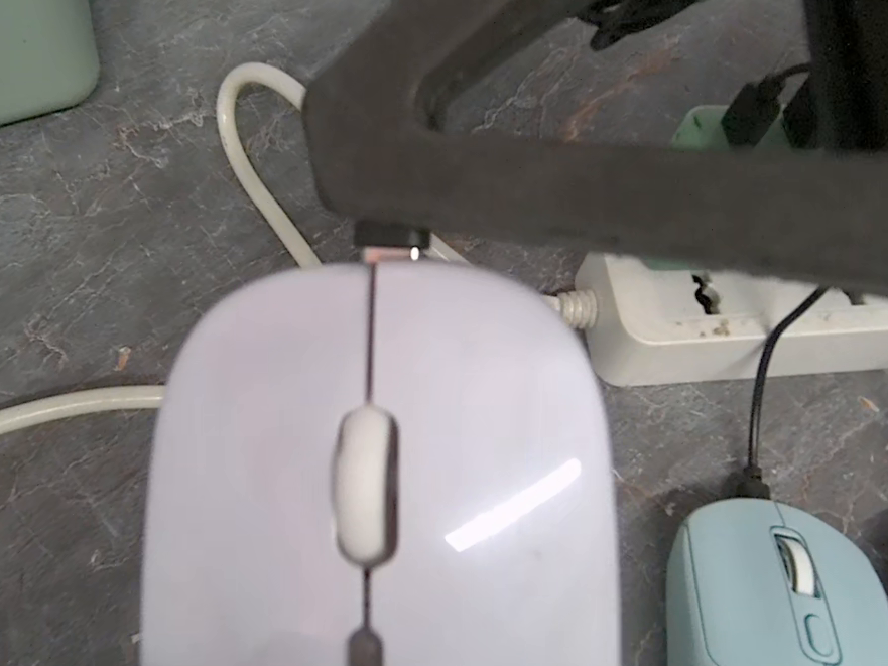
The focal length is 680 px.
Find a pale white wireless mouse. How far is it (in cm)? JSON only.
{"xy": [378, 600], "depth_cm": 7.4}
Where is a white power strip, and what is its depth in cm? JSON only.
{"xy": [759, 333], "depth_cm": 21.8}
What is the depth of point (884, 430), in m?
0.24
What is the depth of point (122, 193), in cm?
27.2
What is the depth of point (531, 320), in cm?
8.1
